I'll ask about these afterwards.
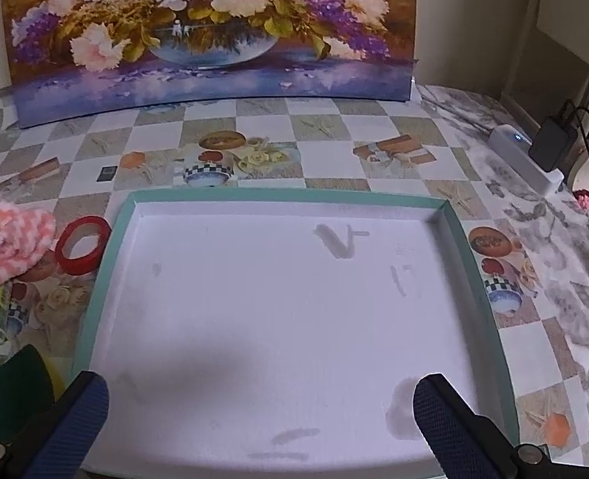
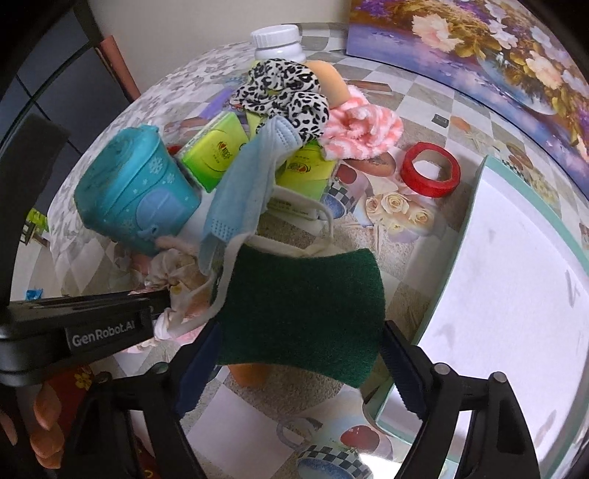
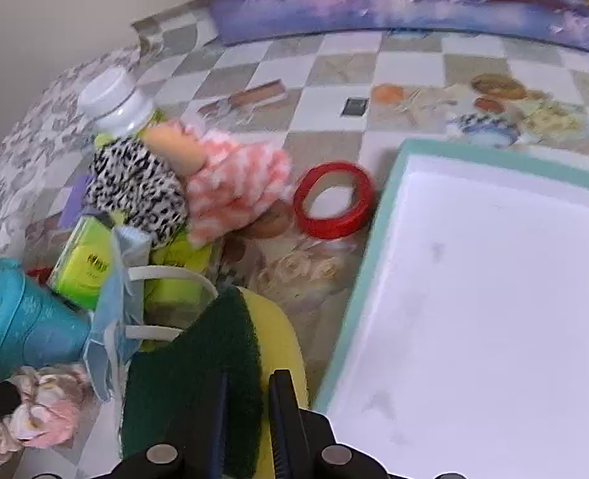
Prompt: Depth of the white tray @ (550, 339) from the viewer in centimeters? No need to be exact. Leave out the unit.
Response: 18

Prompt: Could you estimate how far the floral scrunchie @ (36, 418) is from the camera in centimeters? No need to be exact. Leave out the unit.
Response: 16

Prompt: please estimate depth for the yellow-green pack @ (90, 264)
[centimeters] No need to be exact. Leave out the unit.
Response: 26

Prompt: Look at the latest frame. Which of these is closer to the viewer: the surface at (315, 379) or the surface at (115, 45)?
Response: surface at (315, 379)

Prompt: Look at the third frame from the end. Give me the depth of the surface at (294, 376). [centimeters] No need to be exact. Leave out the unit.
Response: 24

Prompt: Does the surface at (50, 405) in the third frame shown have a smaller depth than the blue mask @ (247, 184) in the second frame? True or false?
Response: False

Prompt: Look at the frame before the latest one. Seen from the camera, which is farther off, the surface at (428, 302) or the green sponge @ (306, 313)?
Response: surface at (428, 302)

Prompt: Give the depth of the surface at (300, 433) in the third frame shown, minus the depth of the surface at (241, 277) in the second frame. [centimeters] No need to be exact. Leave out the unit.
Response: -3

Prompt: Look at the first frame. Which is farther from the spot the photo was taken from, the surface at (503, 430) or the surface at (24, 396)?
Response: surface at (503, 430)

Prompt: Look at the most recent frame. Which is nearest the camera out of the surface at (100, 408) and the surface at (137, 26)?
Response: surface at (100, 408)

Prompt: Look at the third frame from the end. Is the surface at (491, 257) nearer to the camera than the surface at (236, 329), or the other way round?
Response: surface at (236, 329)

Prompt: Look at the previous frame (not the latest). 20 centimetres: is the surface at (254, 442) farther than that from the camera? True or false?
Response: False

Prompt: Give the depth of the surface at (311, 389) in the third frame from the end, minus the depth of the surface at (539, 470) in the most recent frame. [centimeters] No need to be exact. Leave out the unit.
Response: 9

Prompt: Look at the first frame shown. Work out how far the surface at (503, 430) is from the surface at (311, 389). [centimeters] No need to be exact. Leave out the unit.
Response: 15

